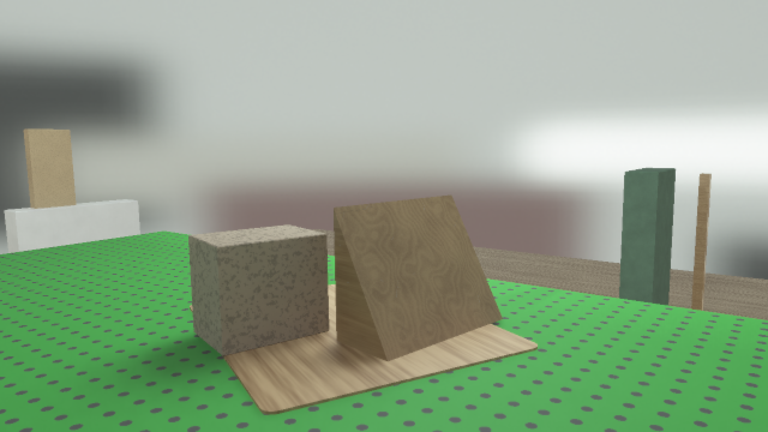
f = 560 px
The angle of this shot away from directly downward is 83°.
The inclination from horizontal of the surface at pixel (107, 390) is 0°.
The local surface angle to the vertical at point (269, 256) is 0°.
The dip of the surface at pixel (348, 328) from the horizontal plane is 90°.
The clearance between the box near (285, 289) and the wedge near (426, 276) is 2.3 cm.
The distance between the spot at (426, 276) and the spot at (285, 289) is 12.1 cm.
